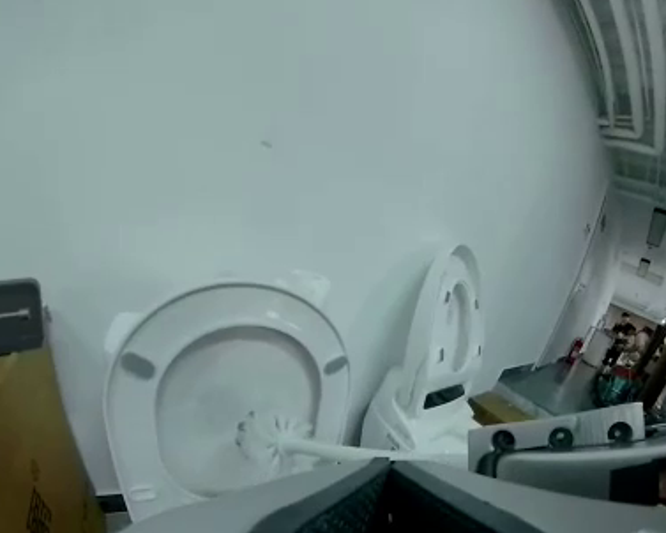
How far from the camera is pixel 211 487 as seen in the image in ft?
1.017

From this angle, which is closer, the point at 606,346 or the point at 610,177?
the point at 610,177

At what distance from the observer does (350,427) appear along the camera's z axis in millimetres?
908

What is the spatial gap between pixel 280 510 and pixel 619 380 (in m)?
3.413

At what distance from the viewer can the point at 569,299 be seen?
2030mm

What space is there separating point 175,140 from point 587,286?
3.765 m

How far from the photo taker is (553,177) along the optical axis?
1227 mm

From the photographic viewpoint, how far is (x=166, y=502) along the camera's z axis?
0.878ft

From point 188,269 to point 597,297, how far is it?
4978 mm

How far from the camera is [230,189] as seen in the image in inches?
21.72

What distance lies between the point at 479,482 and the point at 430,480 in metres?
0.018

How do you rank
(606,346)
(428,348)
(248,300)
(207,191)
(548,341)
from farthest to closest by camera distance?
(606,346) → (548,341) → (428,348) → (207,191) → (248,300)

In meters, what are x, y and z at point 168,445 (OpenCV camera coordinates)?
(-0.229, 0.218, 0.283)

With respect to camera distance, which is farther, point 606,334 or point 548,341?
point 606,334

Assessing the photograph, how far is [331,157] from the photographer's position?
0.640 meters

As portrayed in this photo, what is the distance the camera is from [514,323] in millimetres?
1454

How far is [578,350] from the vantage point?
3.035 metres

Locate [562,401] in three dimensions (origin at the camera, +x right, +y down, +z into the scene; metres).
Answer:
(1.946, 1.071, 1.543)

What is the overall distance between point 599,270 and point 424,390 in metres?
3.703

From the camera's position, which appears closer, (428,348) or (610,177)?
(428,348)

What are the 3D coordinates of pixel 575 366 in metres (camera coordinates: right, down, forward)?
(3.561, 1.311, 2.752)

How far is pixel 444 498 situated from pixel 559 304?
2.731 metres

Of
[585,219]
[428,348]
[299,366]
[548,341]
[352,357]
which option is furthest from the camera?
[548,341]
